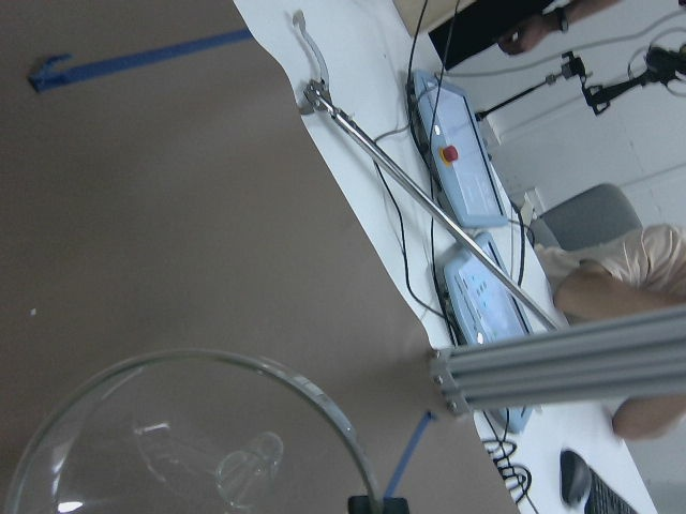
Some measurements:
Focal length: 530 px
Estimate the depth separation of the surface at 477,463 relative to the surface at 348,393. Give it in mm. 132 mm
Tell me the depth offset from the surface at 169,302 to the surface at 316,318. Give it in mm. 97 mm
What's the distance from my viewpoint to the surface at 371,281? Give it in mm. 519 mm
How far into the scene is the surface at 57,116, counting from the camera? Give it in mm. 324 mm
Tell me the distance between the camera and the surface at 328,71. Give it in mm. 747 mm
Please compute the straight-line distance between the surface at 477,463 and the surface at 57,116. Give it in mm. 509 mm
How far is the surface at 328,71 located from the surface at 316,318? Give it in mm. 442 mm
